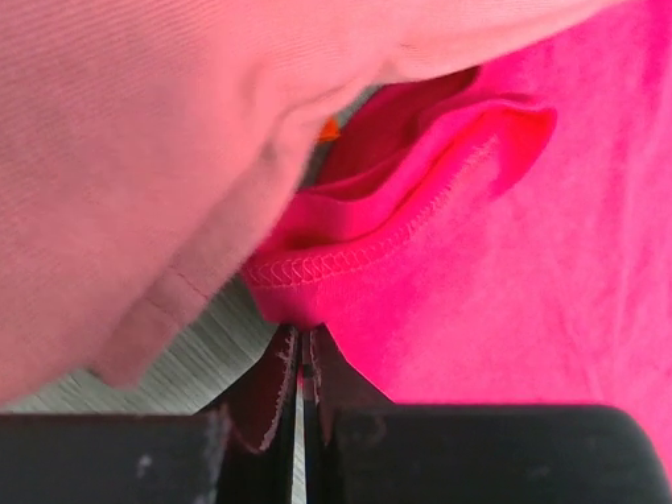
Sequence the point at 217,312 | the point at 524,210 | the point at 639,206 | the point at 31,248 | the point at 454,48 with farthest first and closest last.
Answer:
the point at 639,206, the point at 524,210, the point at 217,312, the point at 454,48, the point at 31,248

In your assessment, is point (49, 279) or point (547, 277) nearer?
point (49, 279)

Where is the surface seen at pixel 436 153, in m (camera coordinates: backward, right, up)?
(-0.143, 0.027, 0.027)

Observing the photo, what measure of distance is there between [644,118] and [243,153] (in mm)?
211

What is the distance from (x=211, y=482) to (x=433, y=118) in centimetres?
12.8

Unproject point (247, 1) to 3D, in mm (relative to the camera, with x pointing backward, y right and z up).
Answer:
(-74, -13, 36)

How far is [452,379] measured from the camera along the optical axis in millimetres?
193

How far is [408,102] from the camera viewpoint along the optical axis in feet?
0.498

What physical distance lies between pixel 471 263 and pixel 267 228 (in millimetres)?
110

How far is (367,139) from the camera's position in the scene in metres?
0.148

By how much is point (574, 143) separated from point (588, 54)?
0.034 meters

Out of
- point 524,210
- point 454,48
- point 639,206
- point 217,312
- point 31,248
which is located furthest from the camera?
point 639,206

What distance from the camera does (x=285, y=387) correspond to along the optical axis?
94 mm

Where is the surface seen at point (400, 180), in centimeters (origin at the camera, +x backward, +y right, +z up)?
(-13.7, 1.7, 1.9)

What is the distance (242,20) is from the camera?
0.246 ft

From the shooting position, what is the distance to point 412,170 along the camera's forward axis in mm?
139

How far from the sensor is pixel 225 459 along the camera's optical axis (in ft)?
0.113

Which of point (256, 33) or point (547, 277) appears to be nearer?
point (256, 33)

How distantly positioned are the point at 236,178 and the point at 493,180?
0.341 feet

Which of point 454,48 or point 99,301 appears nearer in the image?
point 99,301

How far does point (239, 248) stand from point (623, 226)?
20.3 centimetres

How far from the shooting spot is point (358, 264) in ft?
0.442

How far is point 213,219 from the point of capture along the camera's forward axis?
0.088 m
